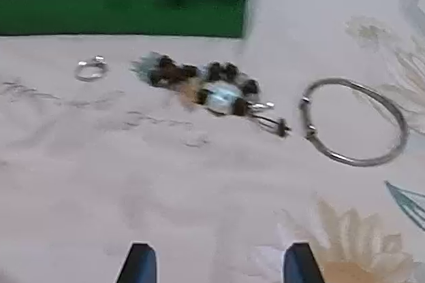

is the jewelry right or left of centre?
right
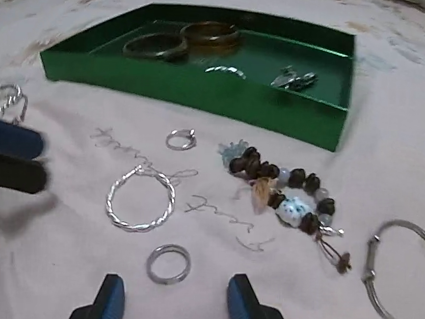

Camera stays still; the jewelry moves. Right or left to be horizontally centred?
right
